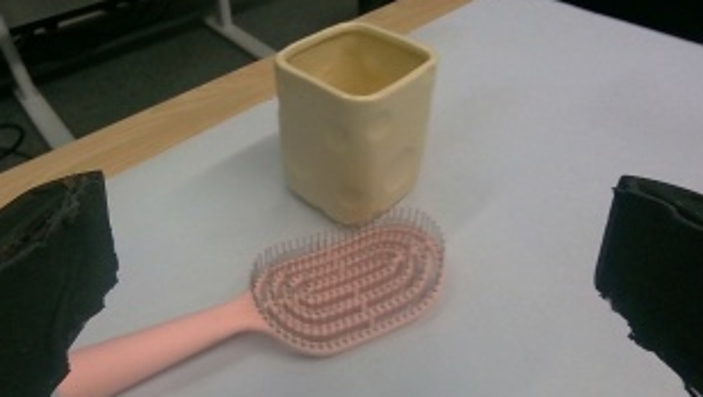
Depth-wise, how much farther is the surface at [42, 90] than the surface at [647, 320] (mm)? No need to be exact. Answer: about 1474 mm
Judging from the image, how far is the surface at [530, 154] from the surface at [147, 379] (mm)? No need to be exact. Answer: about 326 mm
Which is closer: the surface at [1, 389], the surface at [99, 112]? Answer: the surface at [1, 389]
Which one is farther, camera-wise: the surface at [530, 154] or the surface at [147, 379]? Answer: the surface at [530, 154]
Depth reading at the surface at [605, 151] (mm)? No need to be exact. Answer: about 420 mm
